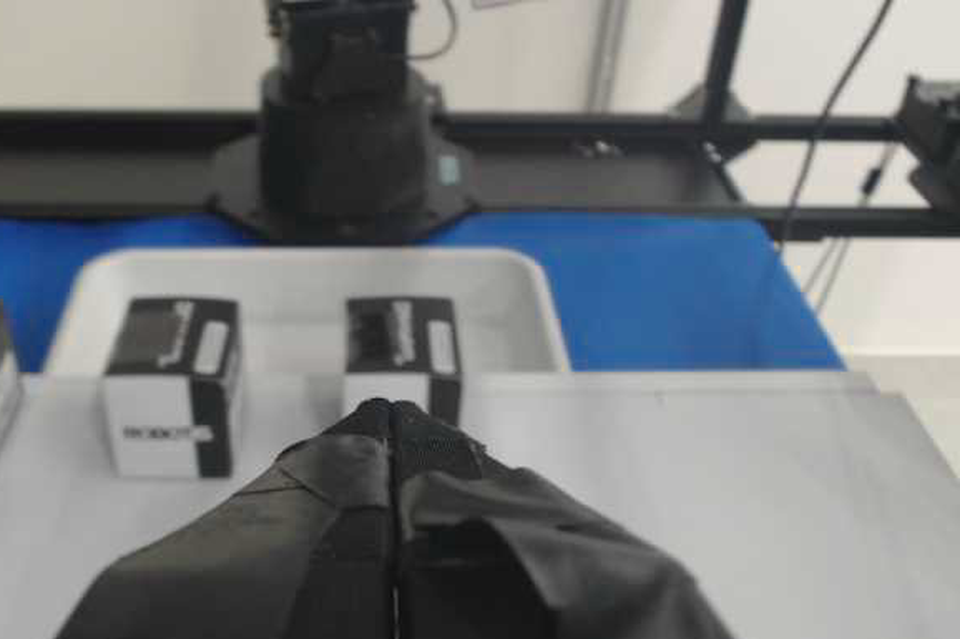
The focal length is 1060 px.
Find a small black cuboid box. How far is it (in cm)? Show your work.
Position in the image: (404, 357)
Edges: (348, 357), (461, 362)
Apparent span = √((461 − 348)² + (362 − 357)²) = 113 px
True span ≈ 4.7 cm
Distance = focal length × true span ÷ apparent span = 1060 × 4.7 ÷ 113 = 44.1 cm
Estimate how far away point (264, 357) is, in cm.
65.1
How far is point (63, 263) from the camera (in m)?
0.731
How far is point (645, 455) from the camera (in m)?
0.473
